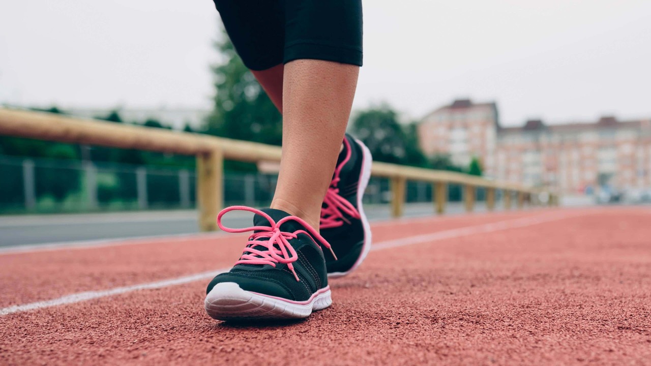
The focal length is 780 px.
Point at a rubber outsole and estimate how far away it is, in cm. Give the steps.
Location: (361, 210)
Opposite edges: (353, 270), (367, 148)
Span in the image = sqrt((367 - 353)^2 + (270 - 148)^2) = 123 px
Physical span ≈ 19.9 cm
Depth = focal length * physical span / span in the image = 780 * 19.9 / 123 = 126.2 cm
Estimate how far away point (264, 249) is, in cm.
95.6
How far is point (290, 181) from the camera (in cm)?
98.7
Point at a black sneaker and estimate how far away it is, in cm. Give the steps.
Location: (348, 210)
Opposite edges: (339, 276), (353, 138)
Span in the image = sqrt((353 - 339)^2 + (276 - 138)^2) = 139 px
Physical span ≈ 21.3 cm
Depth = focal length * physical span / span in the image = 780 * 21.3 / 139 = 119.5 cm
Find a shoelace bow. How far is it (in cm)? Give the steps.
Location: (272, 242)
Opposite edges: (216, 224), (335, 256)
Span in the image = sqrt((335 - 216)^2 + (256 - 224)^2) = 123 px
Physical span ≈ 15.0 cm
Depth = focal length * physical span / span in the image = 780 * 15.0 / 123 = 95.1 cm
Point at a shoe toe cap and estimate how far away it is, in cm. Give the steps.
Location: (253, 285)
Opposite edges: (213, 278), (290, 292)
Span in the image = sqrt((290 - 213)^2 + (292 - 278)^2) = 78 px
Physical span ≈ 9.1 cm
Depth = focal length * physical span / span in the image = 780 * 9.1 / 78 = 91.0 cm
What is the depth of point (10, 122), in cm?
184.4
